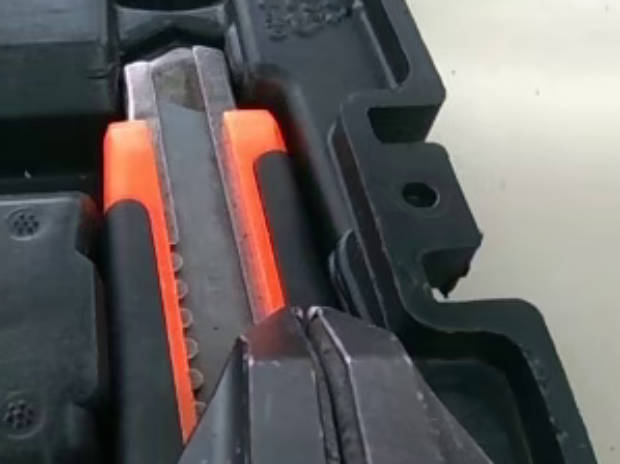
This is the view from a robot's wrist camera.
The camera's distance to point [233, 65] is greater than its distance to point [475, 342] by 3.9cm.
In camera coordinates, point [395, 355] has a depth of 8.4cm.
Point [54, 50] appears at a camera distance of 13.2cm.
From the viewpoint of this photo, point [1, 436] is 8.9cm away.
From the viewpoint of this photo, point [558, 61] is 18.6cm away.
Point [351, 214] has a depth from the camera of 11.6cm.
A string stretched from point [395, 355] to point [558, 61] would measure 12.2cm.
